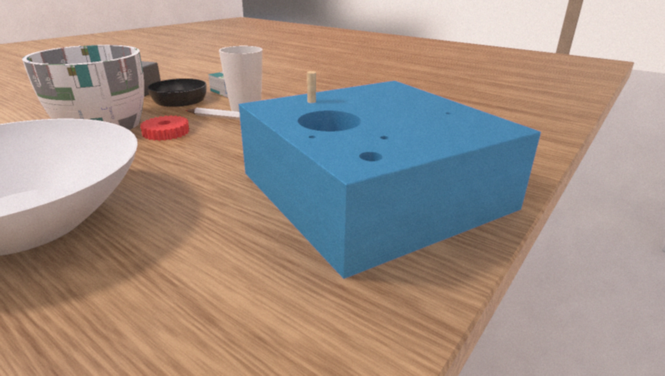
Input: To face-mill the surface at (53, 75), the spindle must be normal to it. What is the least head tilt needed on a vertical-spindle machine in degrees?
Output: 89
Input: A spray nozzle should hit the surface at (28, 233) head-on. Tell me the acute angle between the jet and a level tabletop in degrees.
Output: 43
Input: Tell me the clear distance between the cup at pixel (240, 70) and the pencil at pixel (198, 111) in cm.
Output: 1.1
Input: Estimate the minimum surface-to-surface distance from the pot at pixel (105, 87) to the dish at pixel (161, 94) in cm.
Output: 3.0
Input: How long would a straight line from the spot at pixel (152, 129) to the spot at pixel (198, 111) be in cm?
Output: 7.8
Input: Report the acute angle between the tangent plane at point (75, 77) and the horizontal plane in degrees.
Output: 88
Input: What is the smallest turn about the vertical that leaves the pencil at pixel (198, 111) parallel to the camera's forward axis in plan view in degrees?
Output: 75
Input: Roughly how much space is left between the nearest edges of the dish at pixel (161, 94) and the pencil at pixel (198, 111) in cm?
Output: 2.7
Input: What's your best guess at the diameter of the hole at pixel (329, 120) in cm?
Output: 4.5
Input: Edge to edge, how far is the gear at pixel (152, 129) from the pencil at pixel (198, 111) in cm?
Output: 3.2
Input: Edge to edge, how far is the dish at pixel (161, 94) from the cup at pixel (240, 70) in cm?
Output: 4.6
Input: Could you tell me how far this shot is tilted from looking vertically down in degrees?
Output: 62
